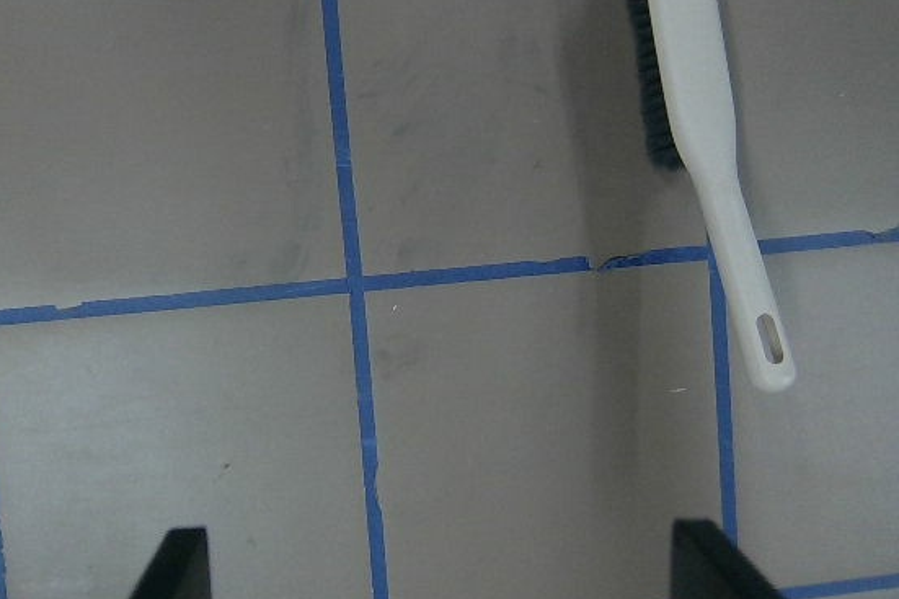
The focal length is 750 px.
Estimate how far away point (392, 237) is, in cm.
48.8
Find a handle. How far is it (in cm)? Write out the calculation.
Location: (759, 330)
Edge pixels: (713, 182), (777, 390)
Apparent size = √((777 − 713)² + (390 − 182)²) = 218 px
True size ≈ 12.2 cm
Depth = focal length × true size / apparent size = 750 × 12.2 / 218 = 42.0 cm
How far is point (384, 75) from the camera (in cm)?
48.2
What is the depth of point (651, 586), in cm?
51.0
